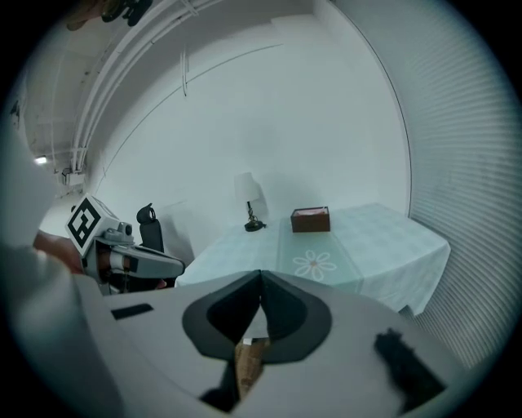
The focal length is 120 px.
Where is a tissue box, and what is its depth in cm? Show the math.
Position in the image: (311, 219)
Endpoints: (291, 221), (329, 218)
Size in the image = sqrt((329 - 291)^2 + (221 - 218)^2) = 38 px
Physical size: about 19.1 cm
Depth = focal length * physical size / size in the image = 120 * 19.1 / 38 = 60.3 cm
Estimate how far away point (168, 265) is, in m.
0.139
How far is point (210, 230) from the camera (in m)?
1.051
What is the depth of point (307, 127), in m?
0.716
